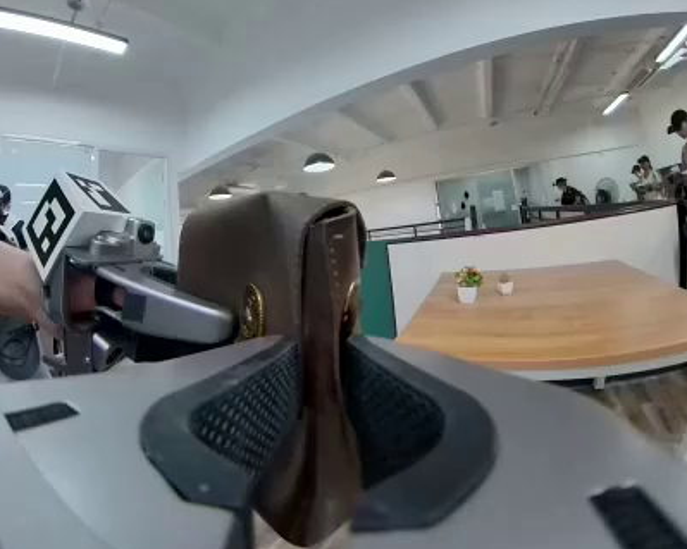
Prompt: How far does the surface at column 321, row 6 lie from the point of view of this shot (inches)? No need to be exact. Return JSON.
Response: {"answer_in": 63}

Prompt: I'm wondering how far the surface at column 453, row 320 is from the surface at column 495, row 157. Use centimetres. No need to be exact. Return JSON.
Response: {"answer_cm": 691}

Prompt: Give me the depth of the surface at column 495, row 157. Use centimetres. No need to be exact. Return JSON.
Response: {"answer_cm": 587}

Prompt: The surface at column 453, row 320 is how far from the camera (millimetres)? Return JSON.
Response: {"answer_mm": 902}

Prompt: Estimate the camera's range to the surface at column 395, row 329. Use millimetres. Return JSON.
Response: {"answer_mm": 1910}

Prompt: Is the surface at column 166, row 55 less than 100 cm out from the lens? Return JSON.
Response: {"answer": false}

